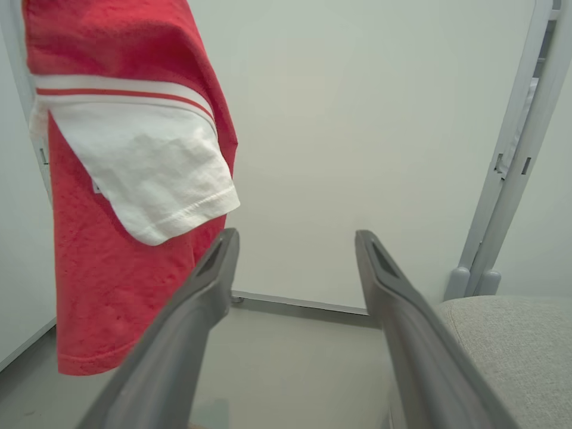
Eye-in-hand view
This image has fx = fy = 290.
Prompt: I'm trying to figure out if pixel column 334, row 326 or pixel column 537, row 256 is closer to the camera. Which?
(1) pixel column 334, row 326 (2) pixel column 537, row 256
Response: (2)

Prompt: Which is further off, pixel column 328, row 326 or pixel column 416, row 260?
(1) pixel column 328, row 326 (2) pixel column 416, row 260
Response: (1)

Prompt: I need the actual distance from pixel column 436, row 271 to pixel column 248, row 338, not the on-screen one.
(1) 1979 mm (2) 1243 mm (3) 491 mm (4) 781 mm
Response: (3)

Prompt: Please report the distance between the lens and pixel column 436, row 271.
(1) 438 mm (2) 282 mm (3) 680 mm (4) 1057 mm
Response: (3)

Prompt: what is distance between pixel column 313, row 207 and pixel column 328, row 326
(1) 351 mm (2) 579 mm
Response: (1)

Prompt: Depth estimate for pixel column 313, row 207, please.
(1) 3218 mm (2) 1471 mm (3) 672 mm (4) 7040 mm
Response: (3)

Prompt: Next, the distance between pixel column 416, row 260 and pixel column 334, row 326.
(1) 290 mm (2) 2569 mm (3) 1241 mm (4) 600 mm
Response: (1)

